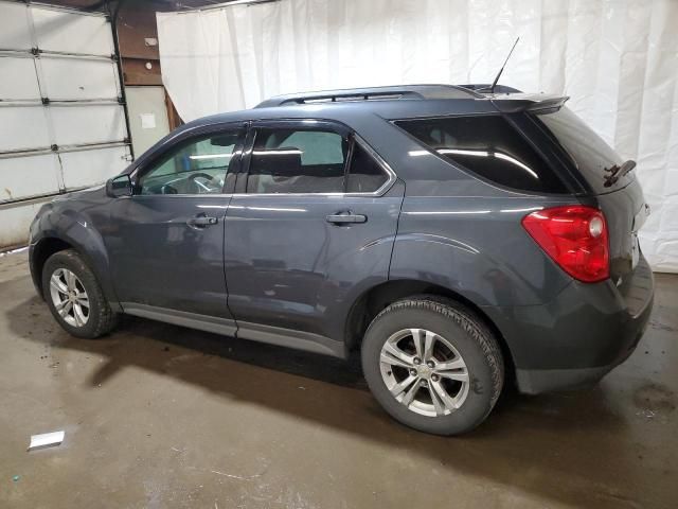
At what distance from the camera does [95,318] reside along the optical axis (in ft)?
11.1

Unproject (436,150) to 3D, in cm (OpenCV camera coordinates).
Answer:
(44, -47, 219)

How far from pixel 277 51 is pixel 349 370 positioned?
4052 mm

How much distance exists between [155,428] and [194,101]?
4838mm

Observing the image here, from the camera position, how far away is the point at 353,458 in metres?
2.25

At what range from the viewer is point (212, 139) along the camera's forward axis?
2.90 meters

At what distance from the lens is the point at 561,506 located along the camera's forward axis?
1.92 metres

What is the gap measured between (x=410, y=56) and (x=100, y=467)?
425 centimetres

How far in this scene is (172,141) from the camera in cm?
296

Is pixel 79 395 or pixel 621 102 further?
pixel 621 102

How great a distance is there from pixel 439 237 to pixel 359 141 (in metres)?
0.62

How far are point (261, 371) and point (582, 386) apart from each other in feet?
5.89

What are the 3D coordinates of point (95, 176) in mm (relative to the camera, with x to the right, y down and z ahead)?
(-3501, -1121, 7035)

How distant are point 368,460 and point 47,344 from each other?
2589 mm

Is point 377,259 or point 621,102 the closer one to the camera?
point 377,259

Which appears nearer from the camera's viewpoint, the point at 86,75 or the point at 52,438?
the point at 52,438

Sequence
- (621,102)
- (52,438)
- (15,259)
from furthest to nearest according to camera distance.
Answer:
(15,259), (621,102), (52,438)

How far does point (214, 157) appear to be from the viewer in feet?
9.79

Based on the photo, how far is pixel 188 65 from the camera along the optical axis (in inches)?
244

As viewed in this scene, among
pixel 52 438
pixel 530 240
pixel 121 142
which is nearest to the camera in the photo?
pixel 530 240

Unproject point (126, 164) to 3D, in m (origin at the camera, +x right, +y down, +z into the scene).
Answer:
(-3.23, -1.36, 7.43)

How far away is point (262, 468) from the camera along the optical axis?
2.21 metres

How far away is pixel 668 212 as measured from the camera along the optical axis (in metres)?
4.16
